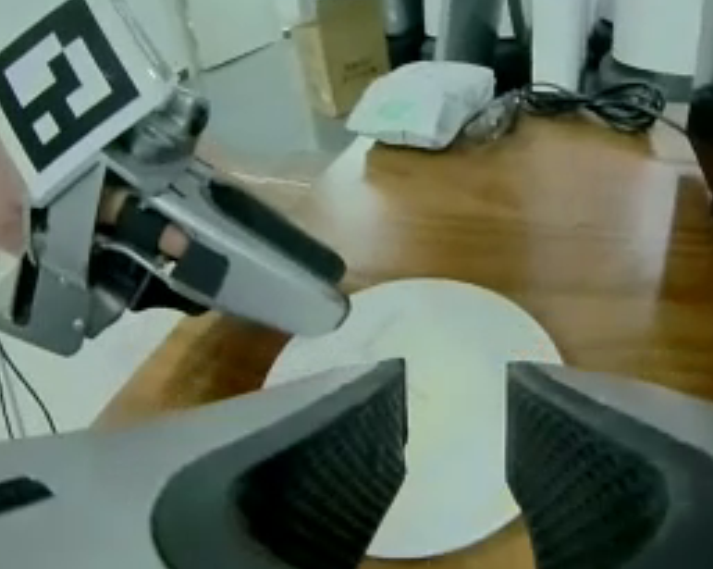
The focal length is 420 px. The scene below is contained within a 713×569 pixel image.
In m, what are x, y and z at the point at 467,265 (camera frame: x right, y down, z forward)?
(0.078, -0.012, 0.296)

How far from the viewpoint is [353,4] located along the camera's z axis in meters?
1.554

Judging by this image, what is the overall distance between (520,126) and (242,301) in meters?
0.378

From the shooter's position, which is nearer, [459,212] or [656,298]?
[656,298]

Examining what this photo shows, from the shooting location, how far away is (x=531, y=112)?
0.440 metres

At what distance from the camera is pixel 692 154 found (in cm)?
31.7

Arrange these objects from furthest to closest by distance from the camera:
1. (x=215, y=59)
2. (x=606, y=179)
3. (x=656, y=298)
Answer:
(x=215, y=59), (x=606, y=179), (x=656, y=298)

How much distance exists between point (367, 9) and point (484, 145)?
63.22 inches

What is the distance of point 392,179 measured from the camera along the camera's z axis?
15.73 inches

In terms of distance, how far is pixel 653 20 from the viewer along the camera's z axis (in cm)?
89.4

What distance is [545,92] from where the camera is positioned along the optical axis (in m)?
0.427

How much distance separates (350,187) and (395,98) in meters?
0.108

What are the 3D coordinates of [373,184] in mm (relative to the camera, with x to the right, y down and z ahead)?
(14, -94, 397)

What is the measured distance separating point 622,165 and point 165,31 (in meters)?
3.789

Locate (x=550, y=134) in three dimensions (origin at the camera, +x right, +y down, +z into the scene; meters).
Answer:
(0.210, -0.157, 0.402)

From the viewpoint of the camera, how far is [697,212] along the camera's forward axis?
0.265 meters

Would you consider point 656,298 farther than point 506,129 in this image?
No

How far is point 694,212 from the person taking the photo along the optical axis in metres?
0.266

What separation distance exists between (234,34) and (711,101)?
13.786ft

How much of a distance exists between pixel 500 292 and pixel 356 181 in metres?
0.199

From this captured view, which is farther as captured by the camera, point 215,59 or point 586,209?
point 215,59

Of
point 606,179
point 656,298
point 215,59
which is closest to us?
point 656,298

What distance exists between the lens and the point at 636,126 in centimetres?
36.3
